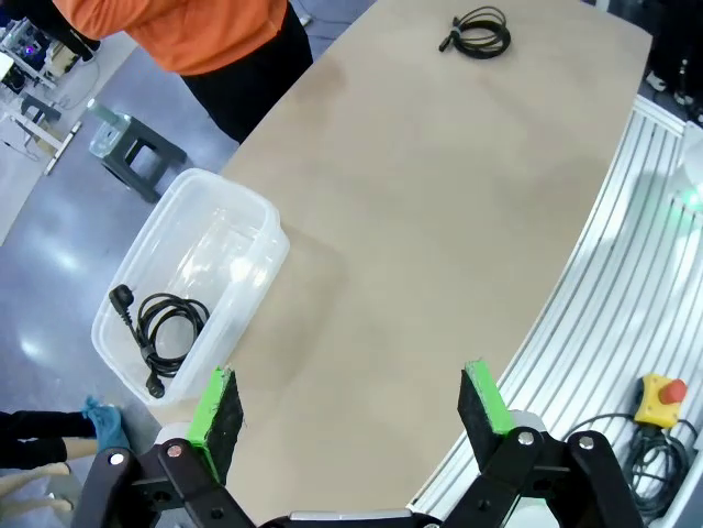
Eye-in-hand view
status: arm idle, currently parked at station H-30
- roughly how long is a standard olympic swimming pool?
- it's 50 meters long.
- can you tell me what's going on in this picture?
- a robot gripper with green-tipped fingers is over a beige tabletop with a coiled black cable on it and another in a clear plastic tub, while people stand nearby.
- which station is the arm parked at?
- station H-30
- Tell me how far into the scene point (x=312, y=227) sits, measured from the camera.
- The depth is 0.63 m.
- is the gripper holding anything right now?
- no, its fingers are open and there's nothing between them.
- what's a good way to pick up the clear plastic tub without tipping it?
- grip the rim and keep it level
